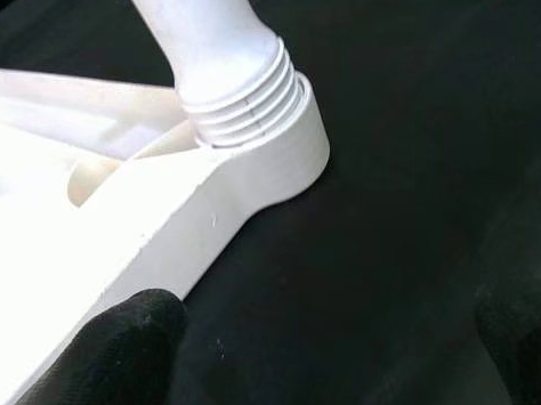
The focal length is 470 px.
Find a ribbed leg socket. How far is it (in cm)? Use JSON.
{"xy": [248, 104], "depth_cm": 19.3}
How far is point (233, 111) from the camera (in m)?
0.191
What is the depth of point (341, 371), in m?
0.185
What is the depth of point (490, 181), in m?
0.216
